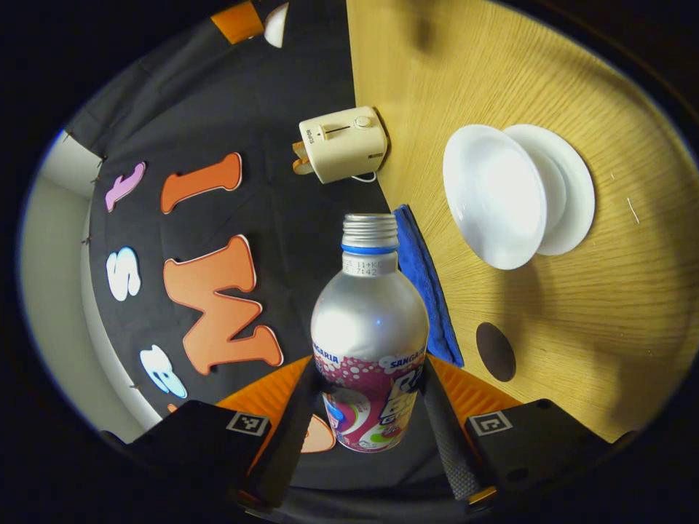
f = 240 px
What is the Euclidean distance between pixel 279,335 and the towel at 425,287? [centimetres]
36.4
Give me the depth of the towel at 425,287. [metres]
0.388
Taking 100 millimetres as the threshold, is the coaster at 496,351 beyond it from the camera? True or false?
true
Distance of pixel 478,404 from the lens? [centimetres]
6.8
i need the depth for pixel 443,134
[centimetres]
19.5
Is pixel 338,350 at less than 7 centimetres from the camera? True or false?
false
